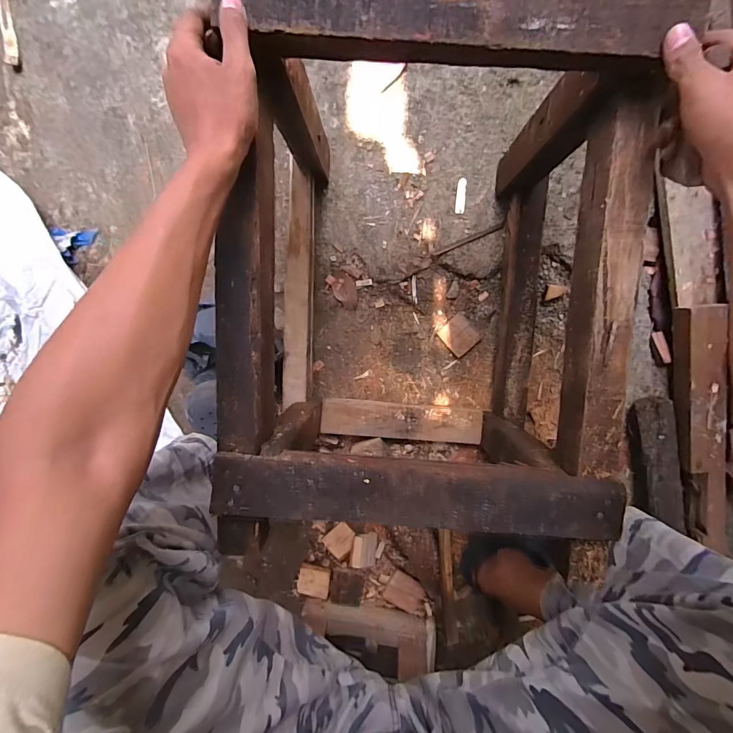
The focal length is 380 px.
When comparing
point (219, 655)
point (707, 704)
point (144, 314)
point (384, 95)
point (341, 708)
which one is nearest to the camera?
point (144, 314)

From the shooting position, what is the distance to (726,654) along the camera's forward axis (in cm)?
29.2

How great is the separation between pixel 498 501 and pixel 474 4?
435 millimetres

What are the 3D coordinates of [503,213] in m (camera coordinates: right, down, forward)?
(0.240, -0.269, 0.674)

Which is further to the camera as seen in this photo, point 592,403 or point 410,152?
point 410,152

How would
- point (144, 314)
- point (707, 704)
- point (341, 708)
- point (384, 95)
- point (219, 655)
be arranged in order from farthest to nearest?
point (384, 95) → point (341, 708) → point (219, 655) → point (707, 704) → point (144, 314)

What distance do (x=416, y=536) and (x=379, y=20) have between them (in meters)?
0.73

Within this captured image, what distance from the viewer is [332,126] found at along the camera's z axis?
2.185 feet

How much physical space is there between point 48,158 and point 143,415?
2.422 feet

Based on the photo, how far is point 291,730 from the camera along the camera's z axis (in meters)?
0.39

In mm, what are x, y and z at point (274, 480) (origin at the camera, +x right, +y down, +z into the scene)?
(-92, 114, 384)

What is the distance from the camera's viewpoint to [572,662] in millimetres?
389

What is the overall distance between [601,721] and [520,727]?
0.260 feet

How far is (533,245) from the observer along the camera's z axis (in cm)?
61.3

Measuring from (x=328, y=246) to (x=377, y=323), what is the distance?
0.17 meters

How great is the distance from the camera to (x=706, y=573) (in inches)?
15.17

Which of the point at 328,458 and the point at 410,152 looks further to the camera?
the point at 410,152

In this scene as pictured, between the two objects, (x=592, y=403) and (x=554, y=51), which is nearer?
(x=554, y=51)

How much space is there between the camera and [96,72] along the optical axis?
0.67 m

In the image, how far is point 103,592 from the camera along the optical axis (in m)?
0.28

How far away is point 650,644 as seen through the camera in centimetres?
33.5

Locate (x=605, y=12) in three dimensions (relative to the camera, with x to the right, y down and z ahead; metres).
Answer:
(0.194, -0.288, 0.312)

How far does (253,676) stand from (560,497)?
1.165ft
